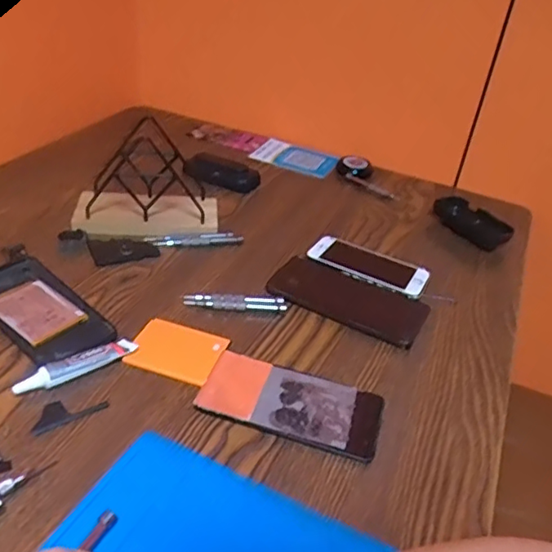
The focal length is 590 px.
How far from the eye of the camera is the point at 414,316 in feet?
2.047

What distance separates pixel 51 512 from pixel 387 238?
1.691 ft

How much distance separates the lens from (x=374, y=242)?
0.758 metres

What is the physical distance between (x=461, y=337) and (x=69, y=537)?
1.330ft

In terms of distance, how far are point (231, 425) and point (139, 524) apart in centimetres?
11.0

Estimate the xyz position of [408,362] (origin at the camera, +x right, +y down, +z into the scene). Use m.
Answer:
(0.127, 0.082, 0.561)

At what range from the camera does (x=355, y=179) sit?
0.904m

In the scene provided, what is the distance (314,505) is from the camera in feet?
1.398

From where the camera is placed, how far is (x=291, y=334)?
57.4cm

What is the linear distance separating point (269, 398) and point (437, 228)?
42.1 centimetres

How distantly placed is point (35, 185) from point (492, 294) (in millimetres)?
602

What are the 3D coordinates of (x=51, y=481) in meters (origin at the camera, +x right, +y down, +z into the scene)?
(-0.158, 0.144, 0.413)

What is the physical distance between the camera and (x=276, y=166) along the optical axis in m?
0.898

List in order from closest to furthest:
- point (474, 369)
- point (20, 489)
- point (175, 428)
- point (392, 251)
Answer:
point (20, 489)
point (175, 428)
point (474, 369)
point (392, 251)

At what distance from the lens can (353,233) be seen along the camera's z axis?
2.534ft

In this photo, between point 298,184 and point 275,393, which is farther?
point 298,184

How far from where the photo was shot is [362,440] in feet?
1.539

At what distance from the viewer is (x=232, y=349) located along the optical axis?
55.5 centimetres

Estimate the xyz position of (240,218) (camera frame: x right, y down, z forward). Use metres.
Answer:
(-0.045, -0.073, 0.742)

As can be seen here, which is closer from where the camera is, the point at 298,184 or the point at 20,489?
the point at 20,489

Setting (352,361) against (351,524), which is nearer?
(351,524)

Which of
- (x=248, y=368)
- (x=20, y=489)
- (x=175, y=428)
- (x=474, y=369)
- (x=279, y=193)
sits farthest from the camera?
(x=279, y=193)
